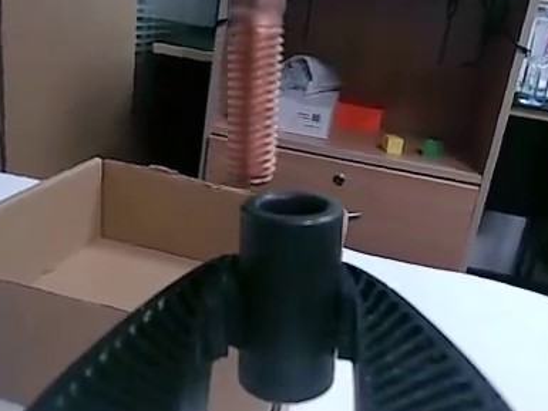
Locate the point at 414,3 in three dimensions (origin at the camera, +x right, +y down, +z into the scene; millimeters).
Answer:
(298, -428, 1331)

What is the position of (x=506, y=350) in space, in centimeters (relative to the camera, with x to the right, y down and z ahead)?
(12.9, 8.1, 35.5)

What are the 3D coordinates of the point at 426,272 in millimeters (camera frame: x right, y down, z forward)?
(103, 45, 432)

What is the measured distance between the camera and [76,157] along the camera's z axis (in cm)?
145.8

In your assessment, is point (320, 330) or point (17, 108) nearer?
point (320, 330)

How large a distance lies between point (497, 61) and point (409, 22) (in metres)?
0.251

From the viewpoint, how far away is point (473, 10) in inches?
50.13

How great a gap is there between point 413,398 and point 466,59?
1345 mm

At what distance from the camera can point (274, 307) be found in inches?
4.86

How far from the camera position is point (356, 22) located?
1375 millimetres

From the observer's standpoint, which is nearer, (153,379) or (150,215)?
(153,379)

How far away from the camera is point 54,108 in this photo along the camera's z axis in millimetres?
1337

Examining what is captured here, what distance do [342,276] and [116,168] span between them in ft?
0.937

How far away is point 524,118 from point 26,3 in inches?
50.42

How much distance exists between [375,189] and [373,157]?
0.197 ft

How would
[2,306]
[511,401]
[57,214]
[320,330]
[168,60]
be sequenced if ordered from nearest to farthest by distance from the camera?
[320,330]
[2,306]
[511,401]
[57,214]
[168,60]

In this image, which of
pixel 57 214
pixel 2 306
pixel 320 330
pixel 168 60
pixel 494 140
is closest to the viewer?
pixel 320 330

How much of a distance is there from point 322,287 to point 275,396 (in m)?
0.024

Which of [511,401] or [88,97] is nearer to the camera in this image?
[511,401]

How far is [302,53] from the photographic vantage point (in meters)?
1.423

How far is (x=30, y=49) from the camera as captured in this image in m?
1.219

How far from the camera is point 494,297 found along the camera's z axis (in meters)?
0.412

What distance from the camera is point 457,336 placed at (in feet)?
1.186
